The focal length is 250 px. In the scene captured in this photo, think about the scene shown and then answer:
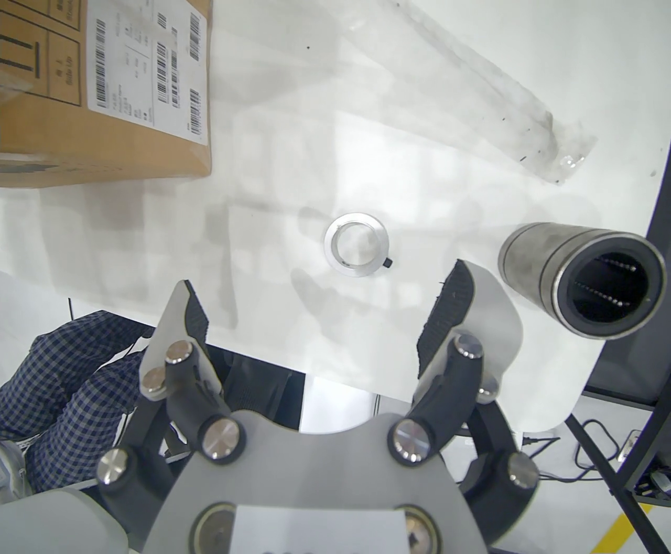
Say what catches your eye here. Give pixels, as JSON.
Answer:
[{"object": "hollow black bore", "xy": [576, 277]}, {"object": "clear plastic bag", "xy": [487, 104]}, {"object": "small metal ring", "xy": [356, 244]}]

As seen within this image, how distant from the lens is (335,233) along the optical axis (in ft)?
0.66

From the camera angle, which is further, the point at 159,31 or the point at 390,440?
the point at 159,31

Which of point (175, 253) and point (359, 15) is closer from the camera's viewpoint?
point (359, 15)

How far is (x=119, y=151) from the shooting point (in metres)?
0.14

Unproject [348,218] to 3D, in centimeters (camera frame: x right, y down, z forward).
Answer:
(1.8, -3.8, 19.6)

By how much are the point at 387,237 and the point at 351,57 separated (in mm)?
132

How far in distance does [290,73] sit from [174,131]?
0.10 meters

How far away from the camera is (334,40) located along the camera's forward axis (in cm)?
17.1

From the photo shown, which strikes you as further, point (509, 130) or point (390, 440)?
point (509, 130)

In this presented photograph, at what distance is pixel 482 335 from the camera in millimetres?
77

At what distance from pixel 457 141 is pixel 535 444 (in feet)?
3.50

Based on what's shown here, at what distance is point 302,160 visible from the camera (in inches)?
7.80

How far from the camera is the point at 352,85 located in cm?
17.5

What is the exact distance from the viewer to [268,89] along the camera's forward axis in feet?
0.64

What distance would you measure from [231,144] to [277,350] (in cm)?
19.2

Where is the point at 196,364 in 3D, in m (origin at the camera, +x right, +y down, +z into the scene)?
(-0.041, 0.031, 0.079)

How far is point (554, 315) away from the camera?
111mm
